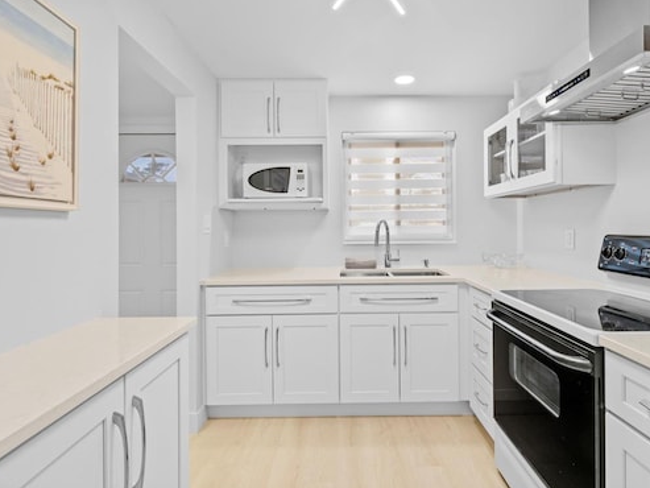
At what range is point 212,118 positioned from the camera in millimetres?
3283

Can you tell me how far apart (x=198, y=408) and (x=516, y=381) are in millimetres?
1893

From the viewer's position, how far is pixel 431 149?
3.74m

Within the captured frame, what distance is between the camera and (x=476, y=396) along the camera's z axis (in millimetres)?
2725

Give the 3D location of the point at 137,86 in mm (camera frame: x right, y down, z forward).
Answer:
(-1376, -1165, 3453)

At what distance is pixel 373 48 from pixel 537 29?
916 mm

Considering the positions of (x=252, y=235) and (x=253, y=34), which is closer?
(x=253, y=34)

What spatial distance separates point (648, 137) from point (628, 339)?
122 centimetres

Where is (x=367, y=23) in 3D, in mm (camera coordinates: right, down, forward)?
(225, -1169, 2409)

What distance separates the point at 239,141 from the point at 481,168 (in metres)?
1.93

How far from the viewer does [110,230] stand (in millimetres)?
1800

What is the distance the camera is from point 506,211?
12.1 feet

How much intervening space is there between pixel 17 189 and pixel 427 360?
2.41m

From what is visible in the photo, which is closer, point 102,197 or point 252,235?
point 102,197

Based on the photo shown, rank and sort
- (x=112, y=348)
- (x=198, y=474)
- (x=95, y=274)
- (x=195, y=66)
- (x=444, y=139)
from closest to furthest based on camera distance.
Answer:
(x=112, y=348)
(x=95, y=274)
(x=198, y=474)
(x=195, y=66)
(x=444, y=139)

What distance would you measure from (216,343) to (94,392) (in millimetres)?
2006

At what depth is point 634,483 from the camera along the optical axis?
1.19m

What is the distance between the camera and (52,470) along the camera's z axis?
34.9 inches

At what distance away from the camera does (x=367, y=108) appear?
371 centimetres

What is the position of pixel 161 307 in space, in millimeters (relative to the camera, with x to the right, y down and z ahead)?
(-1464, 572, 4256)

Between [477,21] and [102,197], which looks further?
[477,21]

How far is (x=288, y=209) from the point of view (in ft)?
12.0

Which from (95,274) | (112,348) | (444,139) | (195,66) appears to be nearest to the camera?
(112,348)
